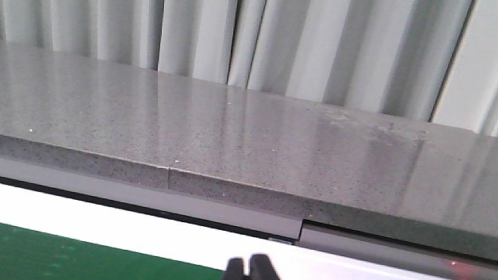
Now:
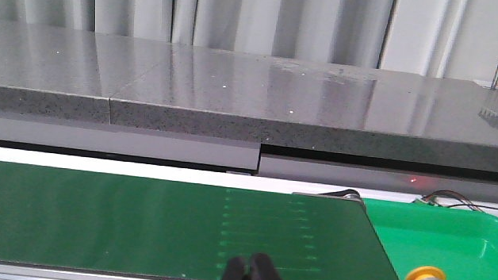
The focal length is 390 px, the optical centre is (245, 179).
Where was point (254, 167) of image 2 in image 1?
[296, 237]
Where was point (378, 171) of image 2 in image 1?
[418, 254]
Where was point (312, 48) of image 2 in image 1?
[363, 97]
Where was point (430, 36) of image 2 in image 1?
[488, 94]
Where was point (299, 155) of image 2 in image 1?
[340, 230]
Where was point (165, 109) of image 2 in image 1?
[217, 181]
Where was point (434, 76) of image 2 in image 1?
[490, 134]
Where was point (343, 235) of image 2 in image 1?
out of view
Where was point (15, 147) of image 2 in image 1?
[83, 199]
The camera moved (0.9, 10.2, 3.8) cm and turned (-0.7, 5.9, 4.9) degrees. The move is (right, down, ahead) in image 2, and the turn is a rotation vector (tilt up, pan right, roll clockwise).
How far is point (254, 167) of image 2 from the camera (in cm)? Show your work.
Same point in image 1: (296, 237)
Lens distortion: small
Corrected for the turn = (296, 237) rotated by (0.7, -5.9, -4.9) degrees = (260, 229)
Parallax in y = 229 - 167 = 62 px
Pixels from centre = 229 - 179 = 50 px
Depth = (focal length * move down - pixels from centre * move ahead) / parallax = (390 * 10.2 - 50 * 3.8) / 62 = (3978 - 190) / 62 = 3788 / 62 = 61.1 cm
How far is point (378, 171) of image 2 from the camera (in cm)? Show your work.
Same point in image 1: (418, 254)
Lens distortion: small
Corrected for the turn = (418, 254) rotated by (0.7, -5.9, -4.9) degrees = (377, 233)
Parallax in y = 233 - 171 = 62 px
Pixels from centre = 233 - 179 = 54 px
Depth = (focal length * move down - pixels from centre * move ahead) / parallax = (390 * 10.2 - 54 * 3.8) / 62 = (3978 - 205.2) / 62 = 3772.8 / 62 = 60.9 cm
